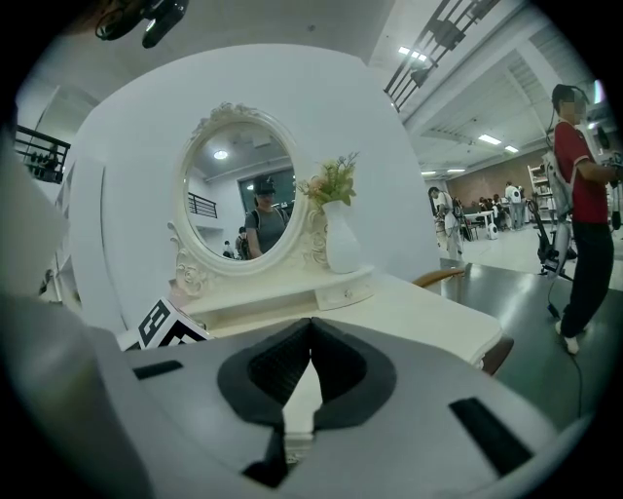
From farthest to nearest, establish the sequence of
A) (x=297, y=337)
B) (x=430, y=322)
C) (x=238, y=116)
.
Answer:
(x=238, y=116)
(x=430, y=322)
(x=297, y=337)

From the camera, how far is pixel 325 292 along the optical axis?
15.31 inches

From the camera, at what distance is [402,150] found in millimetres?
538

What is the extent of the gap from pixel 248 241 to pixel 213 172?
32.2 cm

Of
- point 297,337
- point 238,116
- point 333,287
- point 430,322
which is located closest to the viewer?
point 297,337

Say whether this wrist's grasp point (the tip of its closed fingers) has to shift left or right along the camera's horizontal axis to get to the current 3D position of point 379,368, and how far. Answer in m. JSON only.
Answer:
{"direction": "right", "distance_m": 0.036}

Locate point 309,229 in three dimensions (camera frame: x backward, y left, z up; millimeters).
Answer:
(-491, 2, 58)

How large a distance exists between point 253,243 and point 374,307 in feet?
1.45

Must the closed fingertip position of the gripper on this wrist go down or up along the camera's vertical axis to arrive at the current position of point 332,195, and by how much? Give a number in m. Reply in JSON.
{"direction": "up", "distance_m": 0.190}

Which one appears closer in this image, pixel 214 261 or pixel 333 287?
pixel 333 287

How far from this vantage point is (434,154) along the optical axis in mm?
2616

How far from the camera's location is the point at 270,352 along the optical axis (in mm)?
63

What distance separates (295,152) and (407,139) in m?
0.56

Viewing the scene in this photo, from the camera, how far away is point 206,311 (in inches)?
14.35

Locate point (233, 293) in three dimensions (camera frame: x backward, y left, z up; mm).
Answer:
(-481, 274, -169)

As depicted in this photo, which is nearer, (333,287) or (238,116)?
(333,287)

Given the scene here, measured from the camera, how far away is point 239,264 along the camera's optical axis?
18.74 inches

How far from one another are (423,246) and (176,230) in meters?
1.04

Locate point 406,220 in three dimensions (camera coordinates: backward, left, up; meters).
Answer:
(-0.549, -0.407, 0.110)

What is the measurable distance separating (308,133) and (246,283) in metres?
0.60

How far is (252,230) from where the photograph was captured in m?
0.52

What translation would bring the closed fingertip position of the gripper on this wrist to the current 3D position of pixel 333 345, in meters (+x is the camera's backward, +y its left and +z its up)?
(0.030, -0.021, -0.005)

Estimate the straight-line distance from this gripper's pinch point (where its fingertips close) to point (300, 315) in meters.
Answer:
0.34

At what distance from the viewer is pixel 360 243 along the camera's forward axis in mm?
530

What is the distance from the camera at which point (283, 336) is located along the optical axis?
0.257 feet

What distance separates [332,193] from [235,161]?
42.2 centimetres
